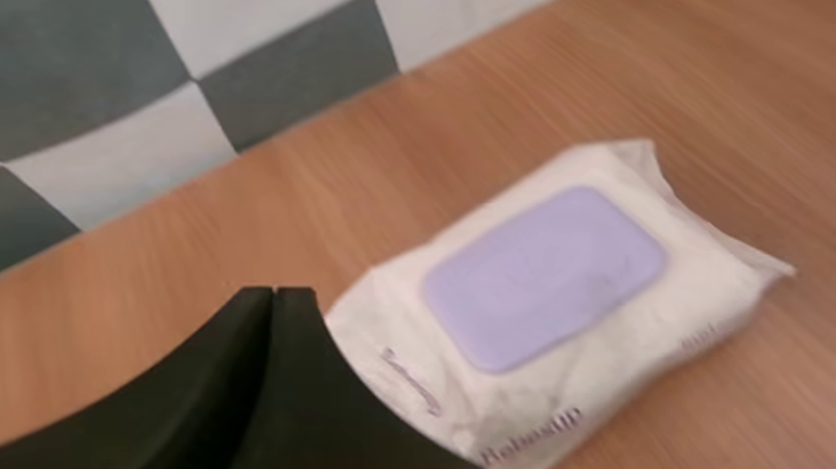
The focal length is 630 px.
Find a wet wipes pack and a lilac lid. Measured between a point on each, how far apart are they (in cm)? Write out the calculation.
Wet wipes pack: at (518, 328), depth ≈ 32.2 cm
Lilac lid: at (550, 272), depth ≈ 33.4 cm
Difference in the image plane ≈ 3.4 cm
Depth difference = 33.4 - 32.2 = 1.2 cm
Straight-line distance = sqrt(difference in the image plane^2 + depth difference^2) = sqrt(3.4^2 + 1.2^2) = 3.6 cm
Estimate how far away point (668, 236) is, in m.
0.327
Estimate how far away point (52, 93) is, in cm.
45.6
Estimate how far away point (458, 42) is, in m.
0.572
